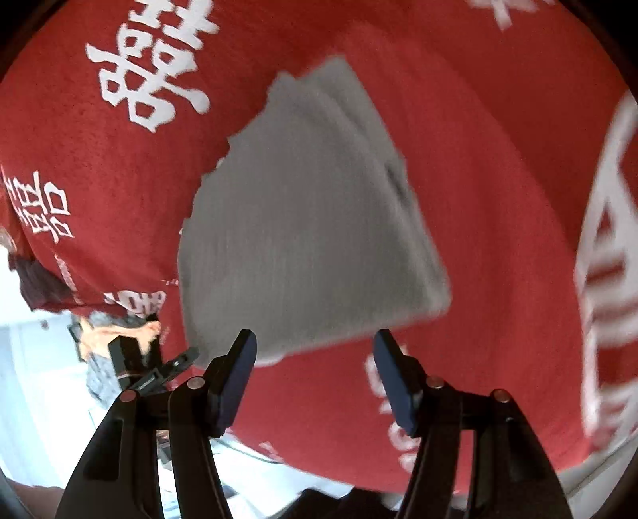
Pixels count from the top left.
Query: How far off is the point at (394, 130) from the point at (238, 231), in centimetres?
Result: Approximately 19.6 centimeters
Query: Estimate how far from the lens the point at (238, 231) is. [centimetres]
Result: Approximately 26.8 centimeters
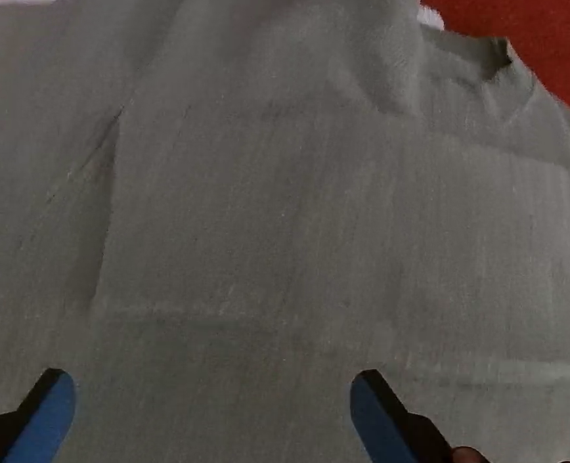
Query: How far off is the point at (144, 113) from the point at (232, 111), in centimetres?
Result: Approximately 3.7 centimeters
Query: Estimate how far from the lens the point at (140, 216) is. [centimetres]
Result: Approximately 14.1 centimeters
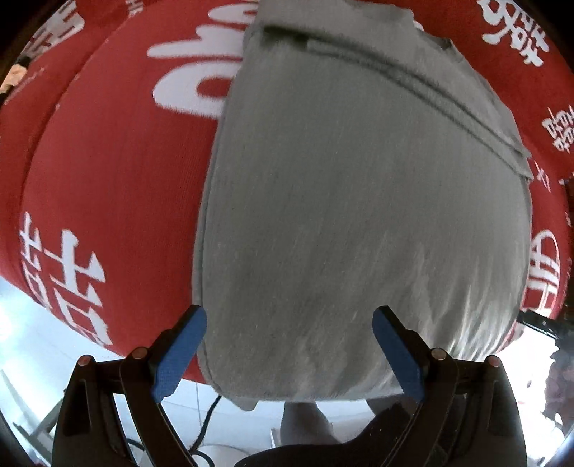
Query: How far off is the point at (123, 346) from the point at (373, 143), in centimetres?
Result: Approximately 26.5 centimeters
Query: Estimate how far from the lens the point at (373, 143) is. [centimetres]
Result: Approximately 13.9 centimeters
